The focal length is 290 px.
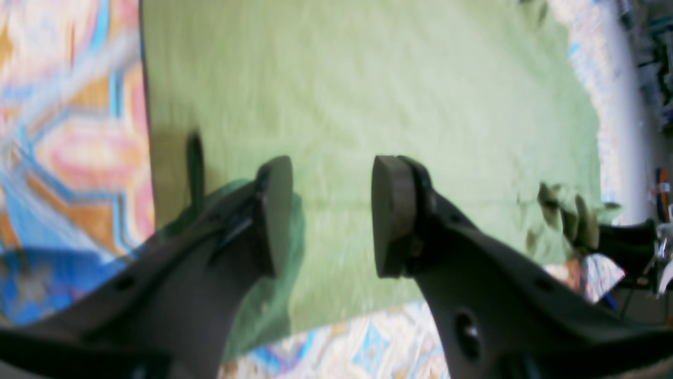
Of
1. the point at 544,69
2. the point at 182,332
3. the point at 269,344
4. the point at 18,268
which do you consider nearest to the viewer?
the point at 182,332

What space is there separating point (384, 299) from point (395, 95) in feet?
0.523

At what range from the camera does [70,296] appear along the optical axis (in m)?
0.116

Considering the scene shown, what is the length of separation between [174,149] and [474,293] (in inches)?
5.64

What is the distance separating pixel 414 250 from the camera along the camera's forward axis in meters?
0.092

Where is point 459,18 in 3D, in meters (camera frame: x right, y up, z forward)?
(0.122, 0.181, 0.296)

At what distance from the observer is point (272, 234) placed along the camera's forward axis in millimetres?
94

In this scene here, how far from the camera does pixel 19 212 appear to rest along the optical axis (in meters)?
0.110

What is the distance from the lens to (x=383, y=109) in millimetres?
222

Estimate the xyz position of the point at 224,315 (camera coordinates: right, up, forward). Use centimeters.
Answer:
(-3.5, -3.7, 8.6)

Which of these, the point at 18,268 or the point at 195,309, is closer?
the point at 195,309

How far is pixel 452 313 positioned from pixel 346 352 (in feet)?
0.440

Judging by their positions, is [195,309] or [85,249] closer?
[195,309]

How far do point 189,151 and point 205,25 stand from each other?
2.79 inches

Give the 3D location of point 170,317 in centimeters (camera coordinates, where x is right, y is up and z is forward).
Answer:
(-3.7, -2.7, 6.1)

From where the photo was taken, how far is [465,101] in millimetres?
286

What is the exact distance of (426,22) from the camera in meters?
0.263

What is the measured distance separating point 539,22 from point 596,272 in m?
0.410

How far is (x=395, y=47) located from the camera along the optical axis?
0.236 metres

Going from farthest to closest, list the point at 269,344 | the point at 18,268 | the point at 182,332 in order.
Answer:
the point at 269,344 → the point at 18,268 → the point at 182,332

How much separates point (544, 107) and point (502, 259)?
431 millimetres

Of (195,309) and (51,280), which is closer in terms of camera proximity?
(195,309)

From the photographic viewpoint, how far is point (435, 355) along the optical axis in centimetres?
23.7
